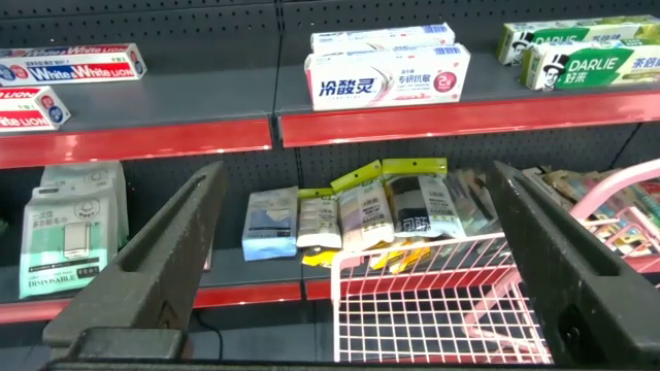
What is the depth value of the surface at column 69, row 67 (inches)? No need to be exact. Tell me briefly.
Estimated at 20 inches.

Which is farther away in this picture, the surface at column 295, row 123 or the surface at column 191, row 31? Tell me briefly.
The surface at column 191, row 31.

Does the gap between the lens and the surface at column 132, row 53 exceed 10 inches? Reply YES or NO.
YES

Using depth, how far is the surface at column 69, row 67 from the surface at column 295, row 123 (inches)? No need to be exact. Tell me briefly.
14 inches

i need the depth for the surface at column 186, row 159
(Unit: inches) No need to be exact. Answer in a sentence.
The depth is 34 inches.

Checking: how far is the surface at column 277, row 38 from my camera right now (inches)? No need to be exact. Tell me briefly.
25 inches.

